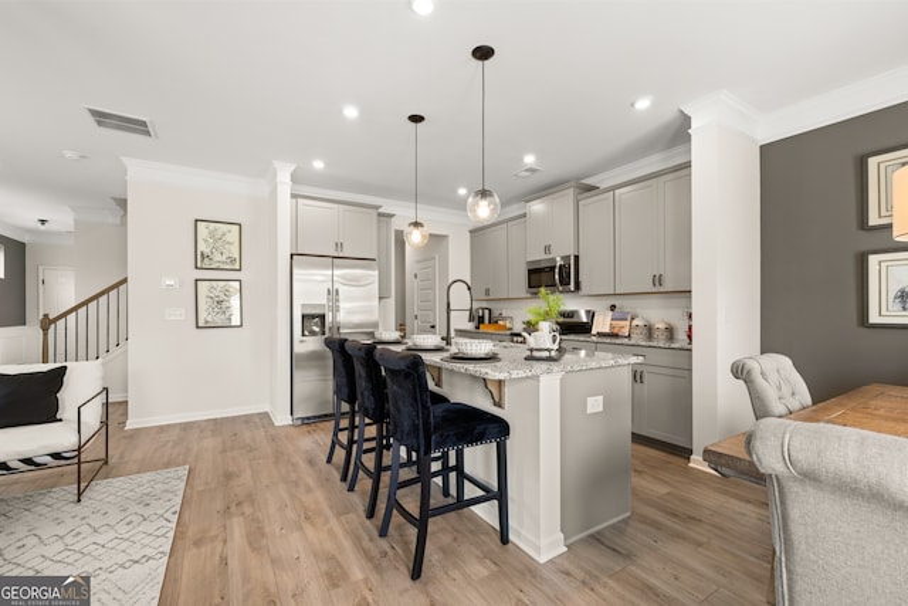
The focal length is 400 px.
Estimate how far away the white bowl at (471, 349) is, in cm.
223.8
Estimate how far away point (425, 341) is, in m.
2.71
